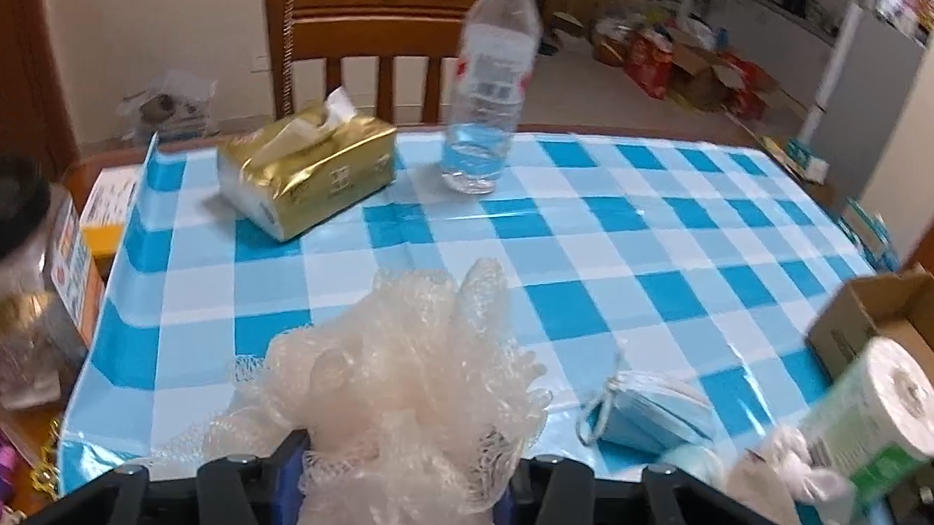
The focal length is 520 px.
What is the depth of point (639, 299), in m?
0.398
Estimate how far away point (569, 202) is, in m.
0.478
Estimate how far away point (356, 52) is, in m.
0.748
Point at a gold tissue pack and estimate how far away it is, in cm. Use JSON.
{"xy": [312, 163], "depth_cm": 39.5}
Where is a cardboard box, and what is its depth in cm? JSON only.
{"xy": [648, 65], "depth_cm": 264.4}
